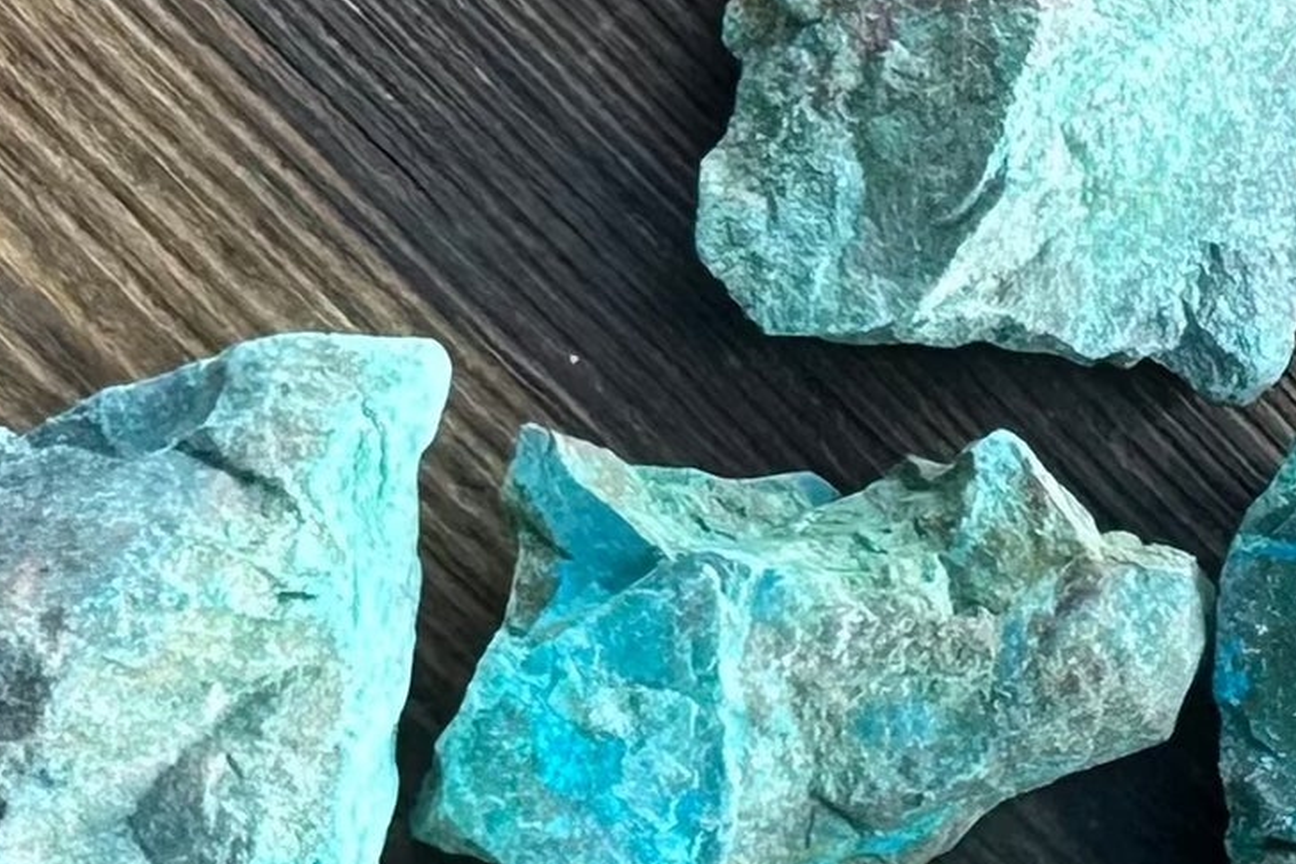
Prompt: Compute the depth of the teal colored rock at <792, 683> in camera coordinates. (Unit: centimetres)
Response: 23.2 cm

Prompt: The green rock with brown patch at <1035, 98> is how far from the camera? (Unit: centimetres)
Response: 23.2 cm

